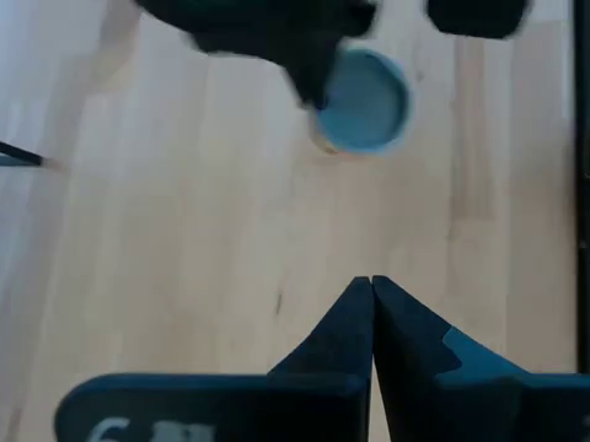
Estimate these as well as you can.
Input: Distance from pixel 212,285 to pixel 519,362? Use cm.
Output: 26.4 cm.
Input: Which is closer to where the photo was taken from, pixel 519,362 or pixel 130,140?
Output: Pixel 519,362.
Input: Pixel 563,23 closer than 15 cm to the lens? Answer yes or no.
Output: No.
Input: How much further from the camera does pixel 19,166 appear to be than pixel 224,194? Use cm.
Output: 7.2 cm.
